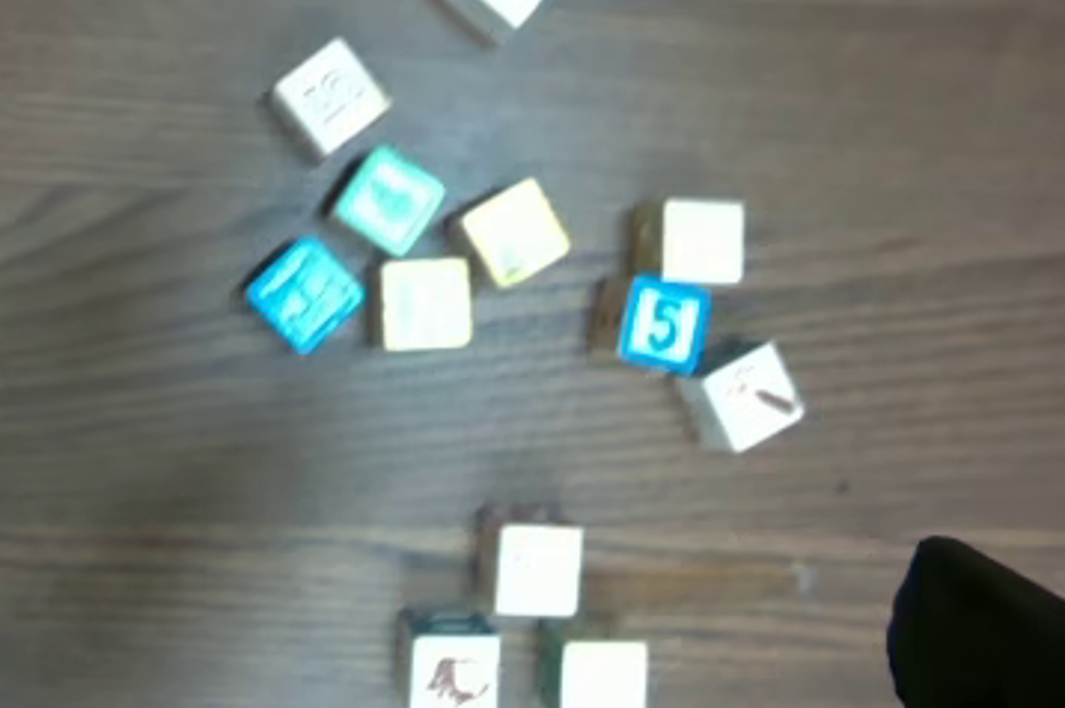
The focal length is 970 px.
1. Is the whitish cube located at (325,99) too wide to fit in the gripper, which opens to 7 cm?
No.
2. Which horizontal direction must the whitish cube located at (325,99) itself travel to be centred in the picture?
right
